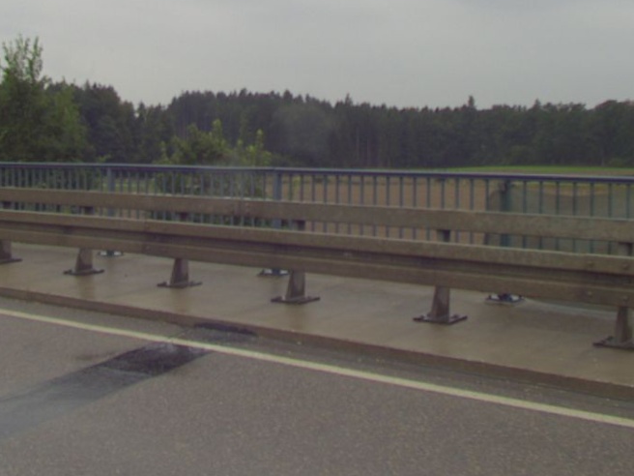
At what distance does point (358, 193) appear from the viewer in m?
8.68

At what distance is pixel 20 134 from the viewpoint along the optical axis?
24.5 meters

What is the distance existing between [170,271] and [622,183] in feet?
14.8

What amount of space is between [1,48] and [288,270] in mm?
17590

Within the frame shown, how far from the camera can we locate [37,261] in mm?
10620

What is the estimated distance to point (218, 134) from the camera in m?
18.3

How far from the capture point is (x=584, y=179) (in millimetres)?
7603

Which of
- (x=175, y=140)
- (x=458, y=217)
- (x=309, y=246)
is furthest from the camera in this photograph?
(x=175, y=140)

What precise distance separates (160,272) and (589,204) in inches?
171

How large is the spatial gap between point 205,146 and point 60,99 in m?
7.76

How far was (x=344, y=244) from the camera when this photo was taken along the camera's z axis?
7.49 m

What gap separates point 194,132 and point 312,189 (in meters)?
9.33

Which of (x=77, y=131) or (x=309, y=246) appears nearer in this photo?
(x=309, y=246)

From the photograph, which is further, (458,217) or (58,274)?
(58,274)

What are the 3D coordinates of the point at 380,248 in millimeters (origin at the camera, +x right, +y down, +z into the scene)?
(455, 61, 7301)

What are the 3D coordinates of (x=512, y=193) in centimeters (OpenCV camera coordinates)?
(154, -36, 787)

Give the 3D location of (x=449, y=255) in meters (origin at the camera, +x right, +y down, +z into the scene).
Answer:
(0.92, 0.11, 6.99)

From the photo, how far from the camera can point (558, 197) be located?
7739mm

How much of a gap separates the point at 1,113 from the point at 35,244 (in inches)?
582

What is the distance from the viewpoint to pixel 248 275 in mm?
9511

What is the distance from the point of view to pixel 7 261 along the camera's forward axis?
1040cm

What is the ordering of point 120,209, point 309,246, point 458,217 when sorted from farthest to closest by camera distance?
1. point 120,209
2. point 309,246
3. point 458,217

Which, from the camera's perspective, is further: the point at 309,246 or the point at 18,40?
the point at 18,40
